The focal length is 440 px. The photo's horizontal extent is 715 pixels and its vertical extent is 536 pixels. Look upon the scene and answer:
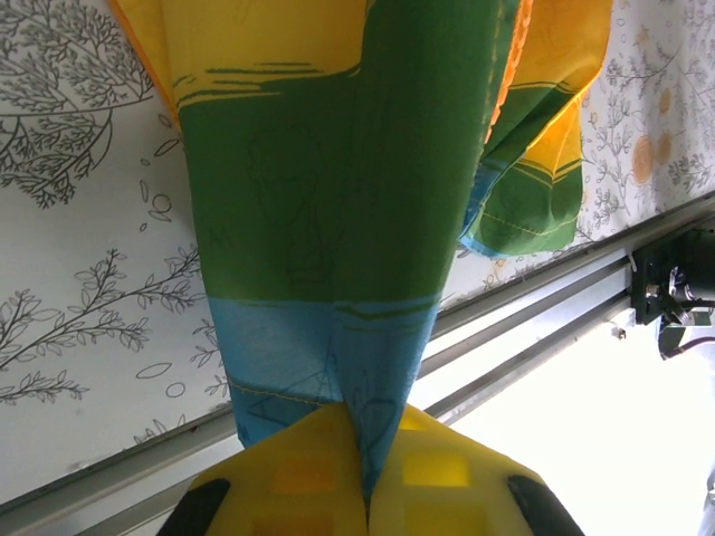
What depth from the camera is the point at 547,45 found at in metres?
0.198

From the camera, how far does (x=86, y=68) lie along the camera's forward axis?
127 millimetres

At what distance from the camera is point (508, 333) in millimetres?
275

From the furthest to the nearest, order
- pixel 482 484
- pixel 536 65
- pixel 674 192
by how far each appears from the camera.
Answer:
pixel 674 192, pixel 536 65, pixel 482 484

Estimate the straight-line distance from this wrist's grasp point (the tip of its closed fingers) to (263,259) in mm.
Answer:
59

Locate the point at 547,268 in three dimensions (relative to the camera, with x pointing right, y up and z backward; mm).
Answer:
(125, 0, -291)

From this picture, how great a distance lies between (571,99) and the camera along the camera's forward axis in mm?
203

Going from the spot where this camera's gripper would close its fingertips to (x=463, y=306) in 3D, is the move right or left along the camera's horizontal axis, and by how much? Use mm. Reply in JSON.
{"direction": "right", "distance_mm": 55}

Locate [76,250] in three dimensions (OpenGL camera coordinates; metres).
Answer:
(-0.087, 0.006, -0.132)

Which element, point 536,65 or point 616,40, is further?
point 616,40

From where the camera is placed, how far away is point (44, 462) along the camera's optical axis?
0.135m

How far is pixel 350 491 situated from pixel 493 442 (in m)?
0.252

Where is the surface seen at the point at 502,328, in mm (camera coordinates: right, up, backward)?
(88, -37, -270)

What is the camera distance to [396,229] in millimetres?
77

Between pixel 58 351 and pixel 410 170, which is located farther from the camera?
pixel 58 351

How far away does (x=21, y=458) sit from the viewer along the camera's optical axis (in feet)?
0.432

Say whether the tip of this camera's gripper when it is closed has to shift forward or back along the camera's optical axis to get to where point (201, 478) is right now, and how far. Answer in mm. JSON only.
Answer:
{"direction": "back", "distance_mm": 29}

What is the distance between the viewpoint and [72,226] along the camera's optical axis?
130 millimetres

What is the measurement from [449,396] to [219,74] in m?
0.202

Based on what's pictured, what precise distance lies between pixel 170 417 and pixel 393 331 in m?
0.116

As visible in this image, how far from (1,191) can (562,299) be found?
31.1 centimetres

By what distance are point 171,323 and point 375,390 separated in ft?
0.325

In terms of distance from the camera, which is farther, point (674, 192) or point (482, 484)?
point (674, 192)

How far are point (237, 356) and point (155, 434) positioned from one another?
5.0 cm

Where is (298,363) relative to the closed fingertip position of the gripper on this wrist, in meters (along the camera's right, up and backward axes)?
(-0.021, 0.006, -0.038)

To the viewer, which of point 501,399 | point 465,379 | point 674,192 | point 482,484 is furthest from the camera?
point 674,192

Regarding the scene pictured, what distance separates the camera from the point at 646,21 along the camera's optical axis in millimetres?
318
